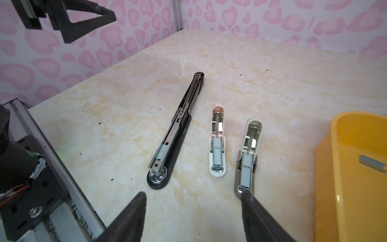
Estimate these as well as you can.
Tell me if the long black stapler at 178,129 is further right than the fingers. no
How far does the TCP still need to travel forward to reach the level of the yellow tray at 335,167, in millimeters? I'd say 49 mm.
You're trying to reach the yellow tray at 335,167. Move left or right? From what I can see, right.
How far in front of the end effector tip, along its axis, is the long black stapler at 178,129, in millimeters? About 159 mm, forward only.
